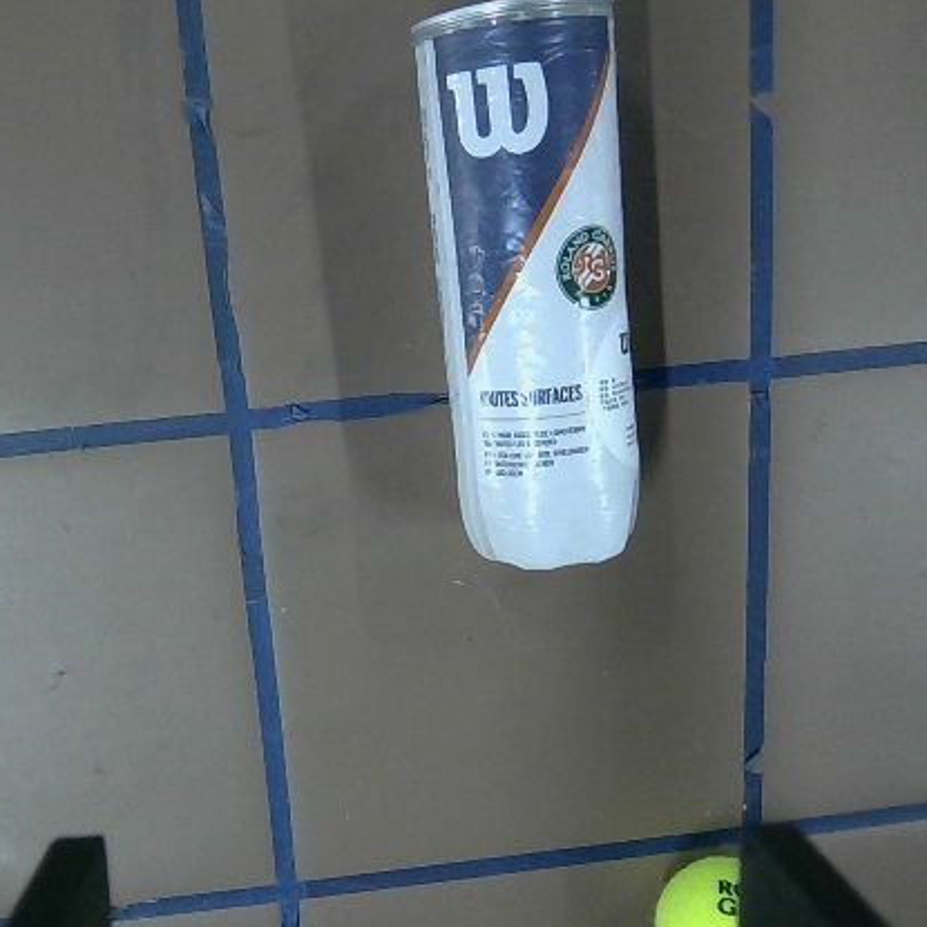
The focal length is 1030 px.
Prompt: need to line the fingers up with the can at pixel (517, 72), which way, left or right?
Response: right

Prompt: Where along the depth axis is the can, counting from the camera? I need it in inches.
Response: 14.4

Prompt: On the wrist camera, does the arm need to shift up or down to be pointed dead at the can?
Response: up

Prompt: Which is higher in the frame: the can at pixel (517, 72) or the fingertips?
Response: the can at pixel (517, 72)

